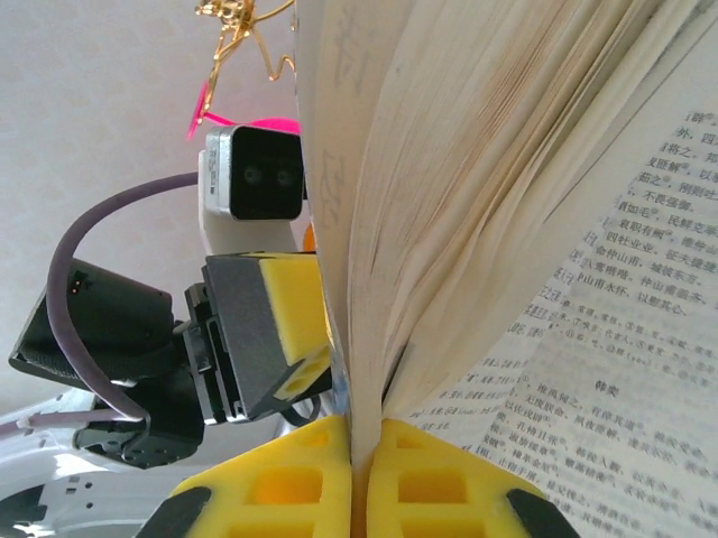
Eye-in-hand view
Query: Which one is closer to the lens, the point at (x=285, y=304) or the point at (x=347, y=158), in this image?
Result: The point at (x=347, y=158).
Query: Which one is closer to the lens, the point at (x=114, y=367) or the point at (x=75, y=144), in this image?
Result: The point at (x=114, y=367).
Query: Which one is closer to the lens, the point at (x=246, y=145) or the point at (x=71, y=506), in this image?
Result: The point at (x=246, y=145).
Query: How far is the point at (x=33, y=196) from where the picture was taken?
Result: 595 millimeters.
Query: Compute the norm of the vector from the point at (x=71, y=506) to the point at (x=75, y=144).
Result: 453 millimeters.
